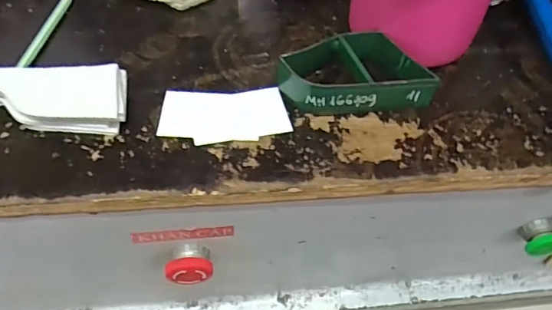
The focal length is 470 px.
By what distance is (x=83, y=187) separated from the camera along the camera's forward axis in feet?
1.02

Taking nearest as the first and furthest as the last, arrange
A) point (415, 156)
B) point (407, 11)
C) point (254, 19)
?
point (415, 156)
point (407, 11)
point (254, 19)

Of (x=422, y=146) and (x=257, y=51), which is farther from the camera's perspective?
(x=257, y=51)

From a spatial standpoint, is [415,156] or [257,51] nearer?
[415,156]

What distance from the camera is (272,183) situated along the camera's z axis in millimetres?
329

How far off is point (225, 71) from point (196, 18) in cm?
8.3

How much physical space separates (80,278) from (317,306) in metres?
0.25

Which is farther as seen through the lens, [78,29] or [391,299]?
[391,299]

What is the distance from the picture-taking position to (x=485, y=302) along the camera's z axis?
0.53 metres

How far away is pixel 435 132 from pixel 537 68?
14.7cm

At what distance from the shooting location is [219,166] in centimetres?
33.3

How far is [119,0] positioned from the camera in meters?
0.45

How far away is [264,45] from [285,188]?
0.521ft

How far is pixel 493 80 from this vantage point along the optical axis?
1.379ft

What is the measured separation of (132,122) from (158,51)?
0.287 feet

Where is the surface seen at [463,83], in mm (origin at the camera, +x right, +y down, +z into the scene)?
(167, -64, 415)

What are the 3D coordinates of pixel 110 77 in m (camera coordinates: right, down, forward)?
(-0.124, -0.057, 0.347)

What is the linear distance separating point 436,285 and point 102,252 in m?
0.36

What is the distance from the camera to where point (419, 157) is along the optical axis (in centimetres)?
35.3

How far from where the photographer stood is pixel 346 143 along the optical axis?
35.7cm

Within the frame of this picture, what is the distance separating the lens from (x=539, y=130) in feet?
1.26

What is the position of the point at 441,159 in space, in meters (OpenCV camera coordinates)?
(0.126, 0.004, 0.354)

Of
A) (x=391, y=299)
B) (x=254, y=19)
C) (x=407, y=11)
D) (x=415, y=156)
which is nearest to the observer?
(x=415, y=156)
